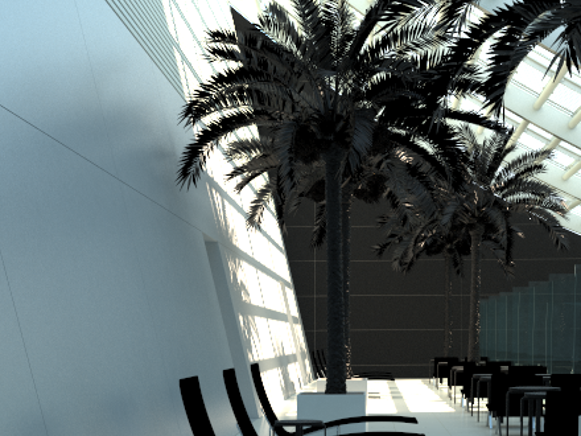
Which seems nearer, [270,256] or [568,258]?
[270,256]

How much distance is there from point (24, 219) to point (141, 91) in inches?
312

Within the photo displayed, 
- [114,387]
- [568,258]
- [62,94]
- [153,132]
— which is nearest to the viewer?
[114,387]

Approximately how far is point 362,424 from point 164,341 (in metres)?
4.27

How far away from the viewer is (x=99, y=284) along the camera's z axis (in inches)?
426

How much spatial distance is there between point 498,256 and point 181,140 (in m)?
23.9

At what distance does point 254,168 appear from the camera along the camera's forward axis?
73.4 feet

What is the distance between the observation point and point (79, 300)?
991cm

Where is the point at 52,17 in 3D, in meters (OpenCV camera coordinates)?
(-2.30, -1.86, 11.94)

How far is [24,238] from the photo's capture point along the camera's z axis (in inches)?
345

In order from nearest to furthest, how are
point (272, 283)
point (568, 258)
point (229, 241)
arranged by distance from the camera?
point (229, 241) → point (272, 283) → point (568, 258)

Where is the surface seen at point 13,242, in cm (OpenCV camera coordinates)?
(-198, 19, 846)

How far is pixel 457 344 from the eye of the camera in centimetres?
4139

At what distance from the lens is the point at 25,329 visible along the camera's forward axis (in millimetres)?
8131

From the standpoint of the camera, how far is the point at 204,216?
20227mm

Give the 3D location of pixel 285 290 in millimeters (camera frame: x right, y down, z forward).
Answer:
(-149, 2278, 37118)

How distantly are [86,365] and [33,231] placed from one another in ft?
3.96

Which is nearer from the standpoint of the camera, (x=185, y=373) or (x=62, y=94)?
(x=62, y=94)

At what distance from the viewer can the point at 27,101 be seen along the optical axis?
10009 millimetres

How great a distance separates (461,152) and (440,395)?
11880 millimetres

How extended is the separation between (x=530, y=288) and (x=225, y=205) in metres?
6.72

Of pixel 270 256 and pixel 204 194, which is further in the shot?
pixel 270 256

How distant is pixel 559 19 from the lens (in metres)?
12.9
